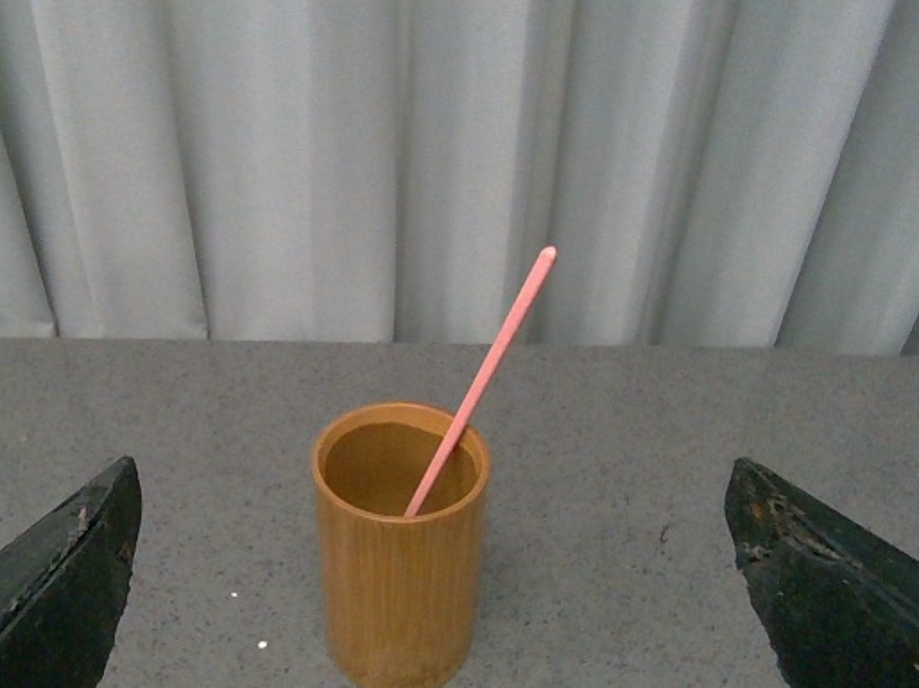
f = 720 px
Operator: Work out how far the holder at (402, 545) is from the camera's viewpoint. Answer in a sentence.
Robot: From where the picture was taken, the holder is about 12.0 inches away.
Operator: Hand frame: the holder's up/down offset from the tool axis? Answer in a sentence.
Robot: Aligning the fingers with the holder, as seen in the wrist camera, takes a vertical move of 6.6 inches down.
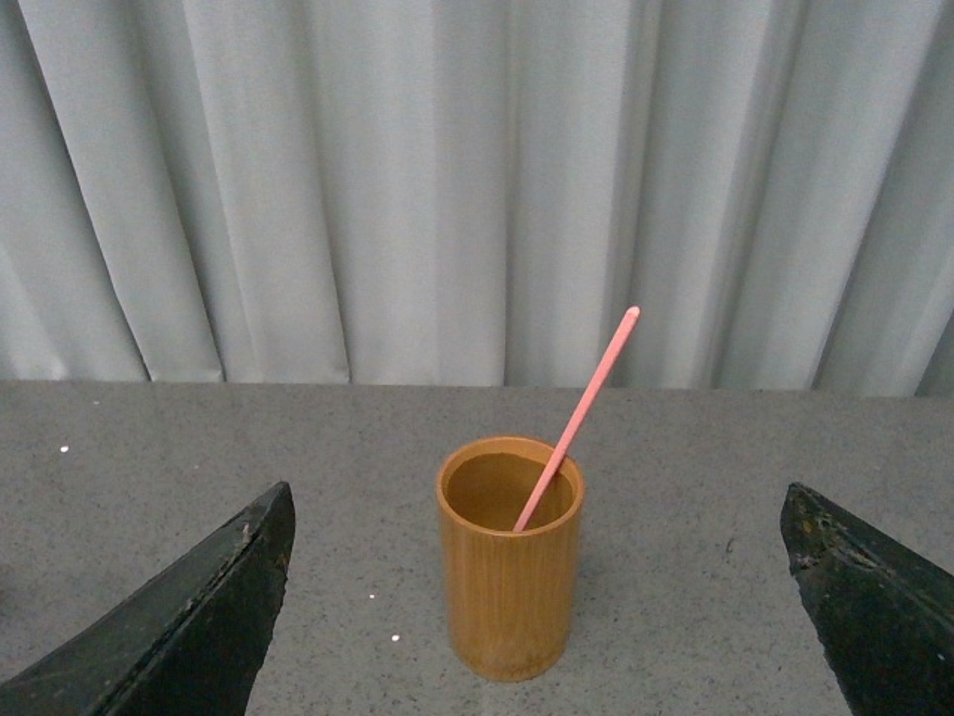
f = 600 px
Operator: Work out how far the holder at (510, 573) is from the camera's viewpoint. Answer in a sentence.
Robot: From where the picture was taken, the holder is about 12.3 inches away.
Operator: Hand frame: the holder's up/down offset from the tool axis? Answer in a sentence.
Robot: Aligning the fingers with the holder, as seen in the wrist camera, takes a vertical move of 7.2 inches down.
